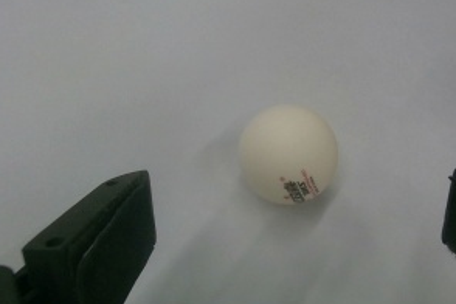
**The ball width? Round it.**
approximately 4 cm

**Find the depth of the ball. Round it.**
approximately 12 cm

